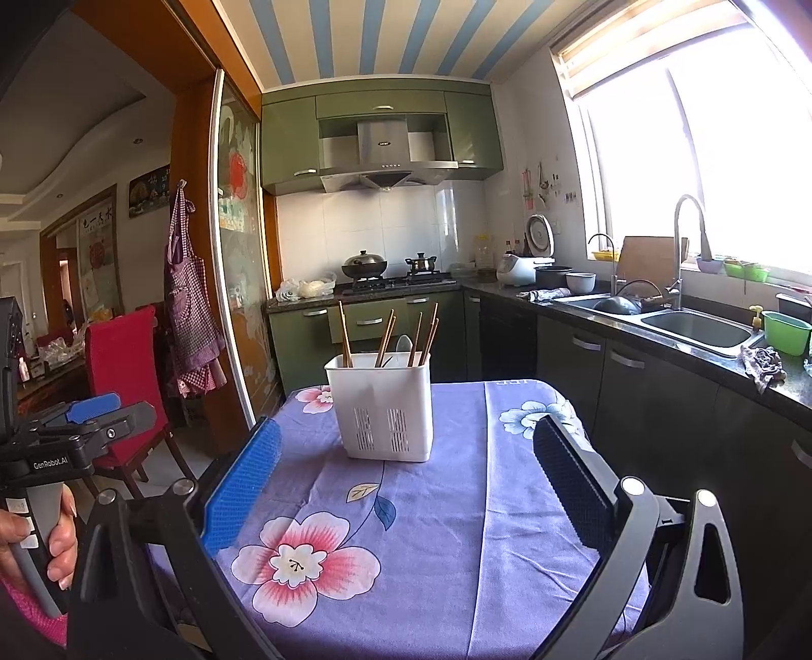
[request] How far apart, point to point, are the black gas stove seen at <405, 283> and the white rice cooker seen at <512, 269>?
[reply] 0.768m
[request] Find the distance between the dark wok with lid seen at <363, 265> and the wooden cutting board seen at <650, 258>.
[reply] 1.683m
